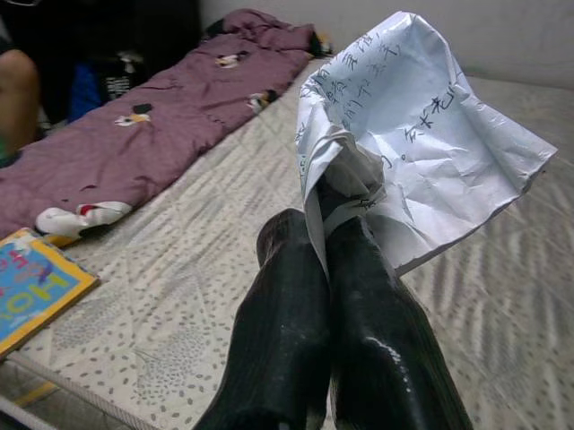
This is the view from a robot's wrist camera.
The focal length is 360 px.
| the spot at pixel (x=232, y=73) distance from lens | 113.7 cm |
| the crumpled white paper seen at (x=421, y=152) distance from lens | 11.2 cm |
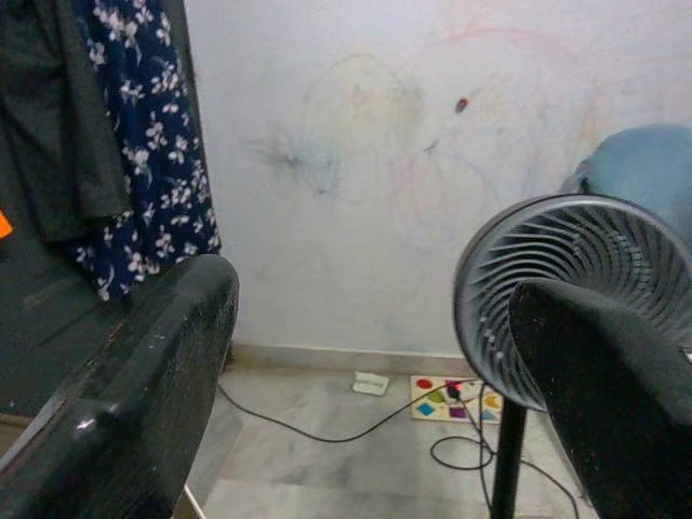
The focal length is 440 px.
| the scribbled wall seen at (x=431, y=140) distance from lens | 119.3 cm |
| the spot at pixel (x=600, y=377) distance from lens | 7.1 cm |
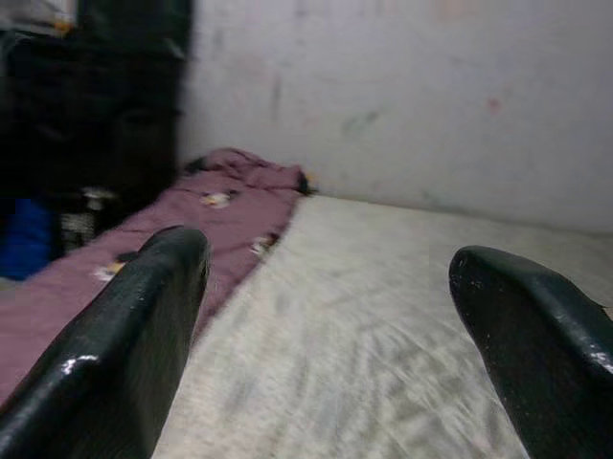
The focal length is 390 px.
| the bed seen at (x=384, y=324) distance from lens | 74.8 cm |
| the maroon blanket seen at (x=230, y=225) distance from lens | 103.6 cm |
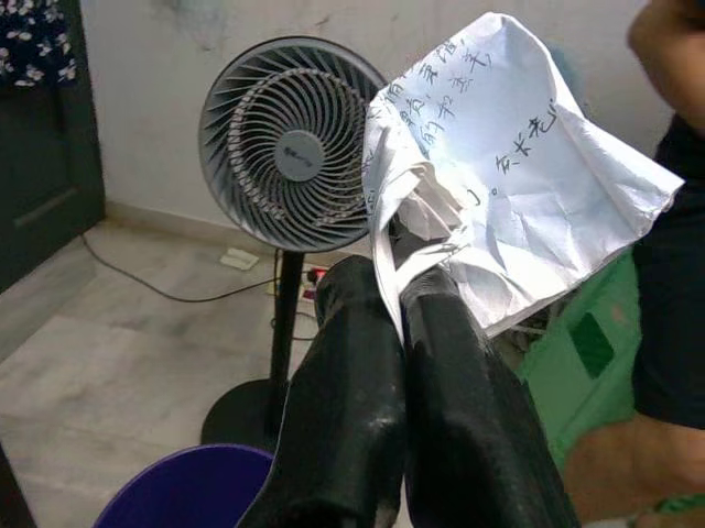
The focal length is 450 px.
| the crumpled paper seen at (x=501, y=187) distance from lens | 11.0 cm |
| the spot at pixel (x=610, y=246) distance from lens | 9.3 cm |
